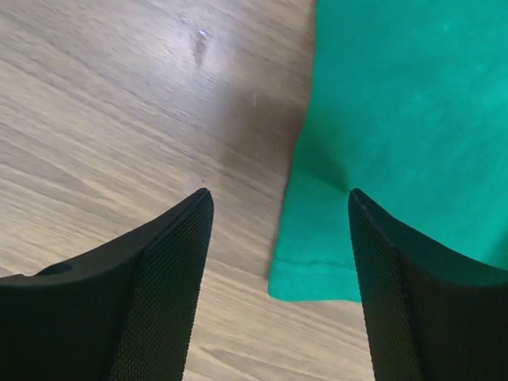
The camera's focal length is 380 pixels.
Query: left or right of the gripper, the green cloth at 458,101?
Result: right
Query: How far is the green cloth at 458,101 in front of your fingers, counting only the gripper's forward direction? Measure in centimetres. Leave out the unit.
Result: 2.1
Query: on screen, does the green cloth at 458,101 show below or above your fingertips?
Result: above
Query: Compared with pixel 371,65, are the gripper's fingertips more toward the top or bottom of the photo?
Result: bottom
